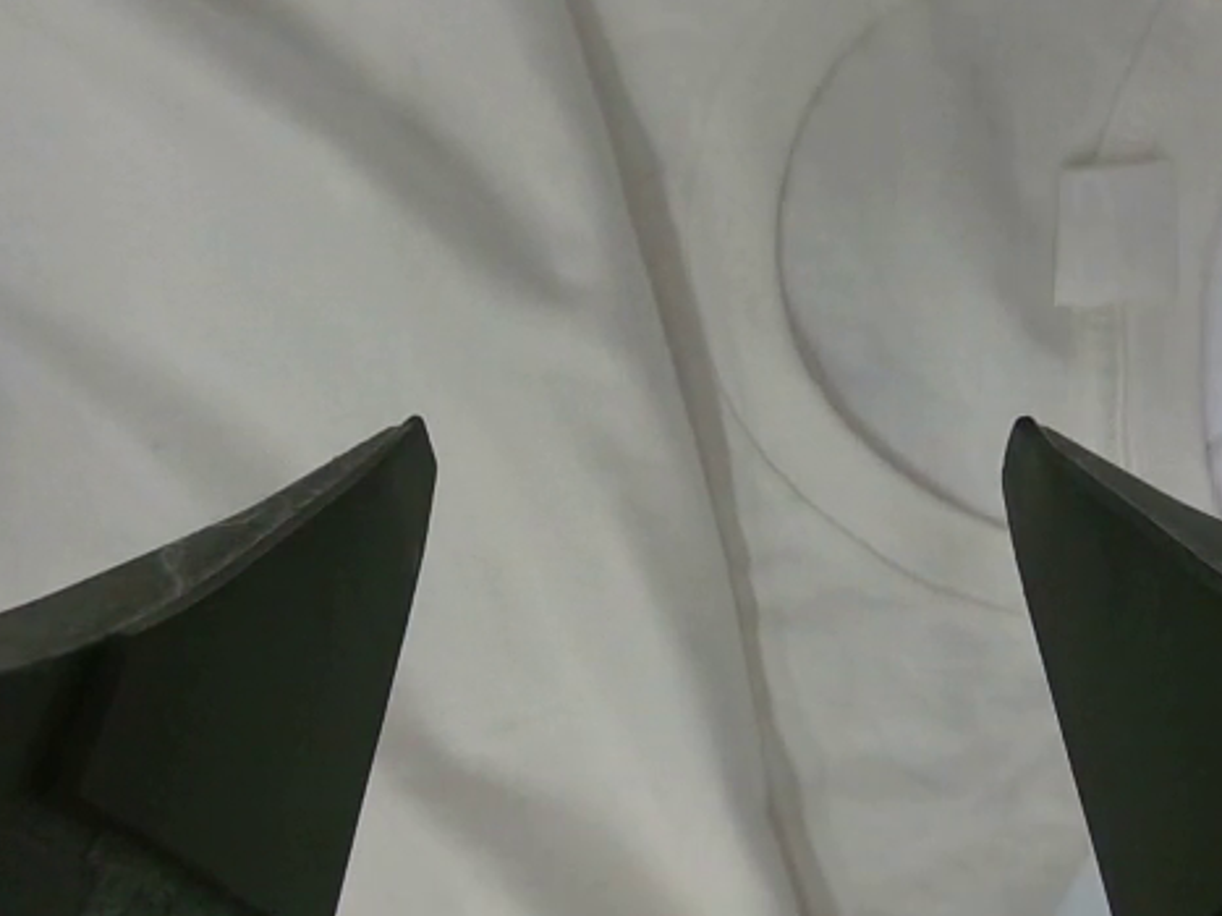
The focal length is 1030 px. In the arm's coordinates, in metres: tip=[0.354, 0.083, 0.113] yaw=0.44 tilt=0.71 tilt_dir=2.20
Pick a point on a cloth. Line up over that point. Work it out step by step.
Cloth: pixel (590, 77)
Where the gripper would land: (786, 324)
Gap right in the image ≈ -0.047 m
Gap up in the image ≈ 0.060 m
Image right, in the arm's axes = (cos(yaw), sin(yaw)) = (cos(0.44), sin(0.44)) = (0.905, 0.426)
Image up, in the arm's axes = (-sin(yaw), cos(yaw)) = (-0.426, 0.905)
Move = gap right × image right + gap up × image up = -0.047 × (0.905, 0.426) + 0.060 × (-0.426, 0.905) = (-0.068, 0.034) m
Goal = tip + move = (0.354, 0.083) + (-0.068, 0.034) = (0.286, 0.117) m
Distance to move = √((-0.068)² + 0.034²) = 0.076 m
Already lined up (within 0.02 m)? 0.076 ≥ 0.02, so no
